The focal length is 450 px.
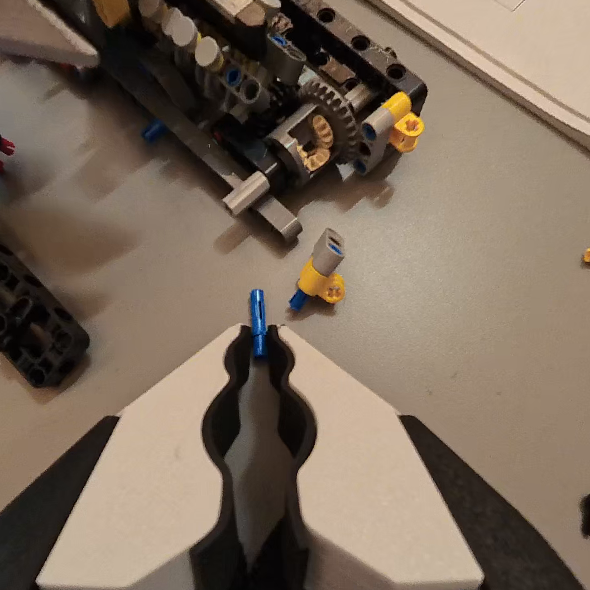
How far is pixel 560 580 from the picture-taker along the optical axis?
0.060 m

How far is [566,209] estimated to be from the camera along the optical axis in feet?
0.582

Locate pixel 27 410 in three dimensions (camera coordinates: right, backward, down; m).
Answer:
(-0.090, -0.139, 0.040)

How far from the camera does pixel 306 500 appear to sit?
71 mm

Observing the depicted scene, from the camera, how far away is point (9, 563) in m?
0.057

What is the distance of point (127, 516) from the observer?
0.066 meters

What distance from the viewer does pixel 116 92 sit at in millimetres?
193

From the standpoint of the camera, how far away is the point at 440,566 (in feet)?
0.200

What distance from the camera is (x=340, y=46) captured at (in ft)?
0.564

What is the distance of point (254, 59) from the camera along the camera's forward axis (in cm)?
15.6
